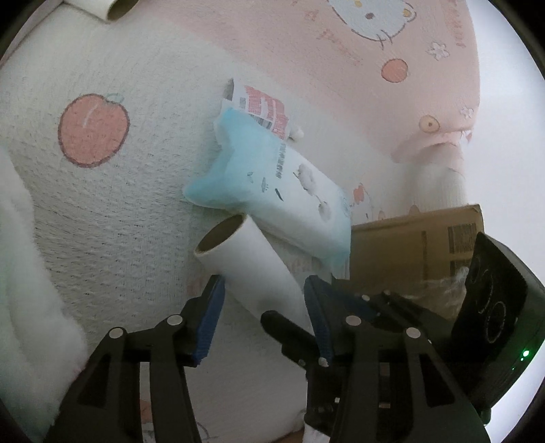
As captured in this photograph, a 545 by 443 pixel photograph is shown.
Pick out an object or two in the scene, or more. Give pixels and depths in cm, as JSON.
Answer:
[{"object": "paper roll", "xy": [255, 269], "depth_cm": 12.0}, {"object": "box", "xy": [415, 248], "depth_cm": 18.8}, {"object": "blanket", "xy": [112, 211], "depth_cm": 9.6}]

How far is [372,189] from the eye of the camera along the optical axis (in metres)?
0.373

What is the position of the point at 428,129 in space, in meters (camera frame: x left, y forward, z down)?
(-0.398, 0.362, -0.244)

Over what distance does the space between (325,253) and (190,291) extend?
131 mm

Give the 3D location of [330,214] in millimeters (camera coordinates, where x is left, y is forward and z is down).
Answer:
(-57, 186, -12)

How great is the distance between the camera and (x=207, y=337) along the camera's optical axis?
0.078 meters

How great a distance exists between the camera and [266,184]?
13.9cm

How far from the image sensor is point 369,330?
69mm

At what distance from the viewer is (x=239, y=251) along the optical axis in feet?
0.375

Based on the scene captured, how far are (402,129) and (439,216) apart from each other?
327mm

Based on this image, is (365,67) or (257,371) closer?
(257,371)

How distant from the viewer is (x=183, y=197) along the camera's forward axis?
129 mm

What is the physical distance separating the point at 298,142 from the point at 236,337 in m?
0.204

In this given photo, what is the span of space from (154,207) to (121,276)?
47 millimetres

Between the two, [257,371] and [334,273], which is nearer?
[257,371]

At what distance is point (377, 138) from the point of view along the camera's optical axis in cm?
38.6

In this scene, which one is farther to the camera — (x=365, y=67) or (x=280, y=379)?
(x=365, y=67)

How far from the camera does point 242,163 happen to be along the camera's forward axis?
0.130 m
